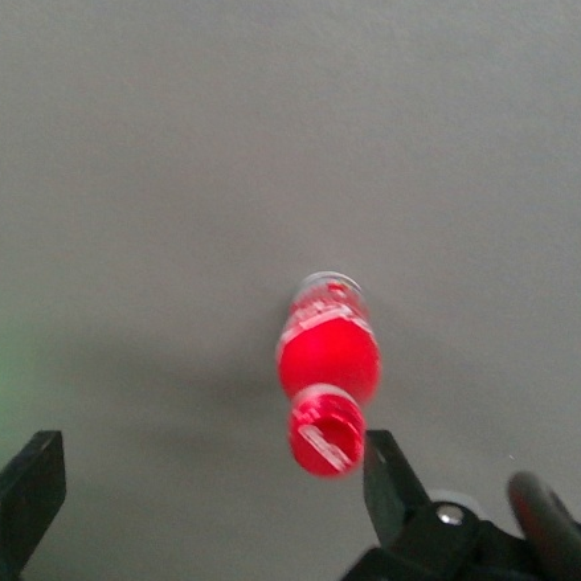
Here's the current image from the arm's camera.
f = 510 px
**Question:** teleop check: sideways distance from claw to the bottle?
**Answer:** Right 2in

**Question:** Please estimate how far the bottle lies ahead of the gripper tips along its pointing axis.
**Answer:** 3in

